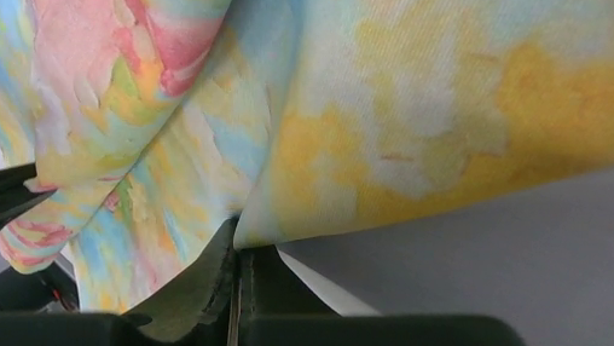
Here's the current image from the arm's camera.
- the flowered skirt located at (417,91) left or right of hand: right
